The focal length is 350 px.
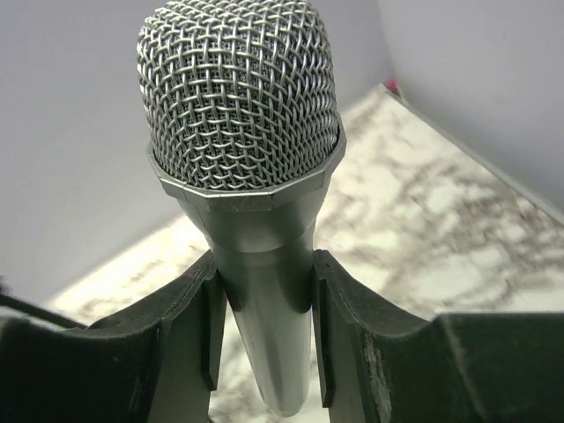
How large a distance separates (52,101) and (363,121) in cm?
49.7

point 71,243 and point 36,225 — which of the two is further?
point 71,243

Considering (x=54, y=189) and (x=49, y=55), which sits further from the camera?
(x=54, y=189)

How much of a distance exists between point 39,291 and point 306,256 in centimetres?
79.6

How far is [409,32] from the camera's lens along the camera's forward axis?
53.1 centimetres

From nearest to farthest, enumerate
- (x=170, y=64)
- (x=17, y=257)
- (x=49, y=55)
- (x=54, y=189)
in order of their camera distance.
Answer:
(x=170, y=64), (x=49, y=55), (x=54, y=189), (x=17, y=257)

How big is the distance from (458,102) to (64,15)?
553 millimetres

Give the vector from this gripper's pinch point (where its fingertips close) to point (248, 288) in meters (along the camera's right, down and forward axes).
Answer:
(-0.006, 0.005, -0.036)

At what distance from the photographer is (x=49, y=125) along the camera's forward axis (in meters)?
0.509

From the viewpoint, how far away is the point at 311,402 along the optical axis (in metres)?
0.396

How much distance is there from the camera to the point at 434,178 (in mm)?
499

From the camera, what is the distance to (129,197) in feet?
2.092

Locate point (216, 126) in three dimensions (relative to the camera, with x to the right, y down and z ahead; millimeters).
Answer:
(-15, -19, 76)

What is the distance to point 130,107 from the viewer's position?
20.99 inches

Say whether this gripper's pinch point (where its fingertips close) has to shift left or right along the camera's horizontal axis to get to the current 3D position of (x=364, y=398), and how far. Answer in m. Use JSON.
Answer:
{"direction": "right", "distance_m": 0.020}

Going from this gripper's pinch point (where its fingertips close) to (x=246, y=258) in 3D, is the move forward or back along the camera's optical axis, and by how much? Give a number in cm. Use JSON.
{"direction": "back", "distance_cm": 4.9}

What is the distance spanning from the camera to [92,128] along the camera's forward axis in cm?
53.4

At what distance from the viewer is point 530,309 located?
14.12 inches

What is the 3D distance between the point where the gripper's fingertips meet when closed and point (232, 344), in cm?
37.8

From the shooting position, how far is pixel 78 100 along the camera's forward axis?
0.501m

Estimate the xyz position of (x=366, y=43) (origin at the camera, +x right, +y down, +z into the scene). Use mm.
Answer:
(144, -298, 604)

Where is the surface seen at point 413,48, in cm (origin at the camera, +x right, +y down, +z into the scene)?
(20.6, -26.2, 54.6)

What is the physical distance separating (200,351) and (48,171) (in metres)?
0.592

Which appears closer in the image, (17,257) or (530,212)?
(530,212)

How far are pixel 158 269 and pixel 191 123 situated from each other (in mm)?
612

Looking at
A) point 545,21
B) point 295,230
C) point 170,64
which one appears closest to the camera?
point 170,64

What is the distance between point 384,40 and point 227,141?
63.8 cm
